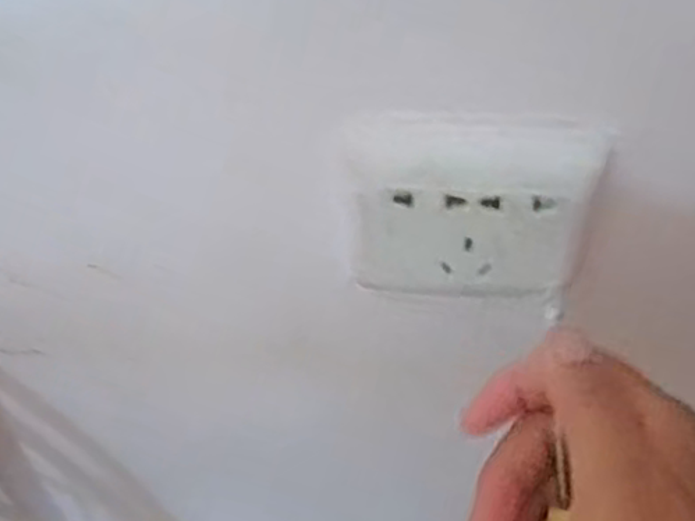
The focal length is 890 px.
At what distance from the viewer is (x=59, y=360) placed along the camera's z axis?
0.679 metres

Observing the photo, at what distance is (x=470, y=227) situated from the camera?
300mm

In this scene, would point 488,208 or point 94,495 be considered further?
point 94,495

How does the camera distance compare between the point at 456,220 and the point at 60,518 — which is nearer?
the point at 456,220

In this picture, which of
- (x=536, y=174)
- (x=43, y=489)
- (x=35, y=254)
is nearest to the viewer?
(x=536, y=174)

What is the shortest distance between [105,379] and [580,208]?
496mm

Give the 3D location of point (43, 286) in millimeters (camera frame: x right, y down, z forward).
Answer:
(-223, 19, 667)

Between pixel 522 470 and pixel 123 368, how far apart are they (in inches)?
18.17

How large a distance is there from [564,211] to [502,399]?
65mm

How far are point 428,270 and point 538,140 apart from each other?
0.224 ft

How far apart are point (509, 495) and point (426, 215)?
0.095 metres

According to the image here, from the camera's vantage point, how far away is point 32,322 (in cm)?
67.7

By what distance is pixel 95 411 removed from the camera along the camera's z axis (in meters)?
0.675

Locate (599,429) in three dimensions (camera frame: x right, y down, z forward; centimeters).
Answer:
(7.1, 4.8, 24.8)

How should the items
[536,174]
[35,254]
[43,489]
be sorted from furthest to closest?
[35,254]
[43,489]
[536,174]

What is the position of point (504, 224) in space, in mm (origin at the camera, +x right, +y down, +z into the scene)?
(53, -12, 295)

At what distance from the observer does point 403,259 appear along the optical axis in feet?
1.033

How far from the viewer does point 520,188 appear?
0.930 ft

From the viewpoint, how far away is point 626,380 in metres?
0.270

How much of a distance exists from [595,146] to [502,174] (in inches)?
1.17

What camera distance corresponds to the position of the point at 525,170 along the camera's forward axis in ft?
0.913

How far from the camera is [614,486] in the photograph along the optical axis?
24.2 centimetres
